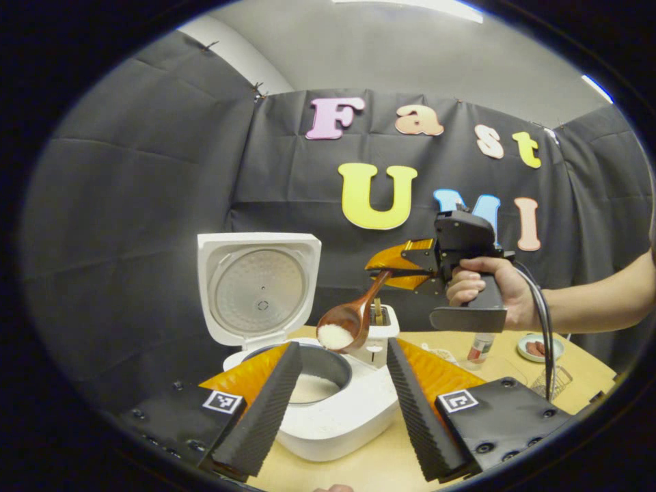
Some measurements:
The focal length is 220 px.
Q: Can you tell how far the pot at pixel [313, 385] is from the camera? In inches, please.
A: 17.1 inches
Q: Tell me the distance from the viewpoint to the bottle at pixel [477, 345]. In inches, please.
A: 18.5 inches
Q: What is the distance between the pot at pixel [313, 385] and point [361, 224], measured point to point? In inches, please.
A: 29.3 inches
